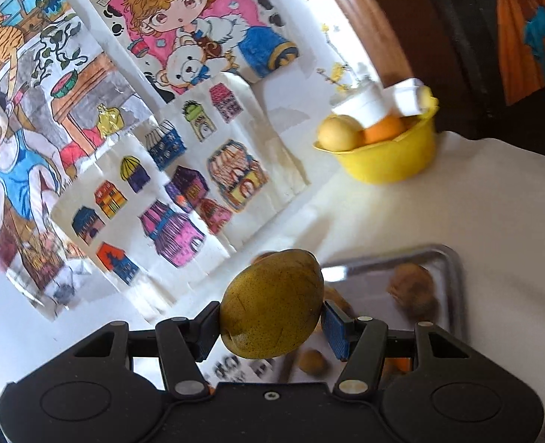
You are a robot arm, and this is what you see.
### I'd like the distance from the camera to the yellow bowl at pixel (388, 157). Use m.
Around 0.363 metres.

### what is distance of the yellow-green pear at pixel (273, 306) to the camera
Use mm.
Around 120 millimetres.

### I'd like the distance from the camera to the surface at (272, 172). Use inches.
Around 18.8 inches.

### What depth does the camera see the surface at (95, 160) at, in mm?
Around 342 millimetres.

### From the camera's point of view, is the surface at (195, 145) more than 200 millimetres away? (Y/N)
Y.

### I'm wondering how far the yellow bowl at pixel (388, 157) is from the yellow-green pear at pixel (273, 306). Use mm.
Around 319 millimetres.

